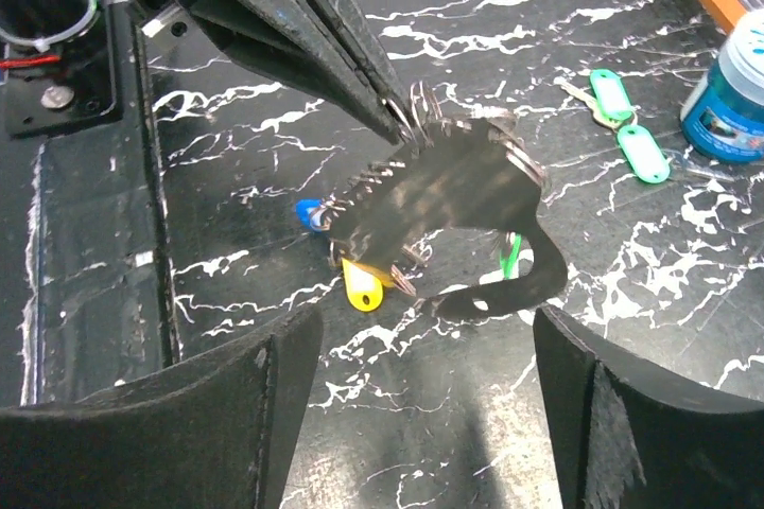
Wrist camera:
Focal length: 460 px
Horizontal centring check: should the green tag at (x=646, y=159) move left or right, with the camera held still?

Left

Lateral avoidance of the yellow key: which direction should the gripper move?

Right

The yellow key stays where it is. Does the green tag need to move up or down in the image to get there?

Down

